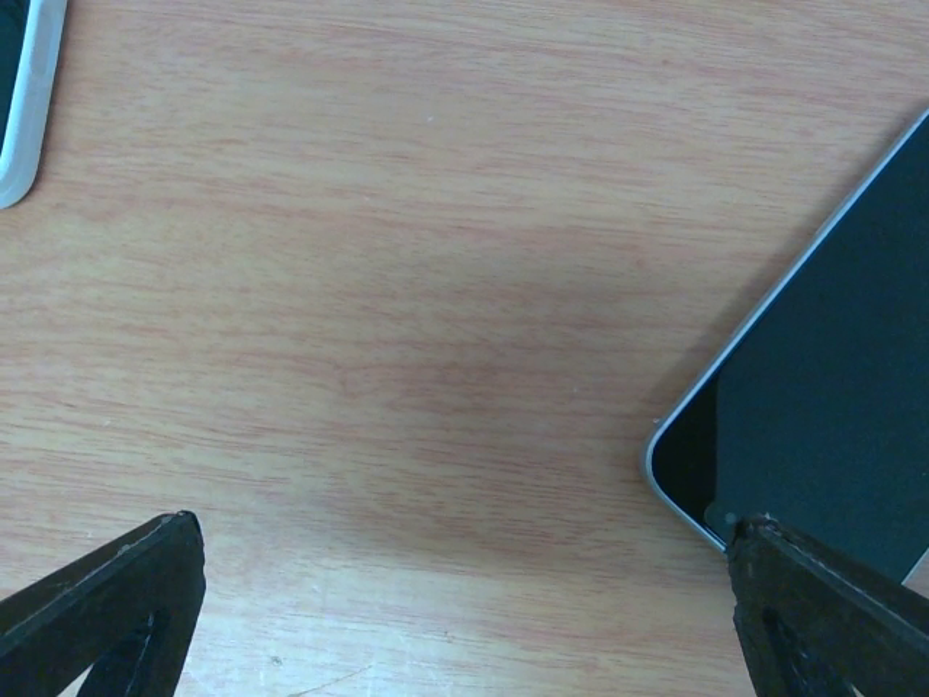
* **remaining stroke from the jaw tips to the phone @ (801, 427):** 0.055 m.
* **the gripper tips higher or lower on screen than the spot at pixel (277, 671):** Higher.
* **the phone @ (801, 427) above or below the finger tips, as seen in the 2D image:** Above.
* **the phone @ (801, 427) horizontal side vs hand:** Right.
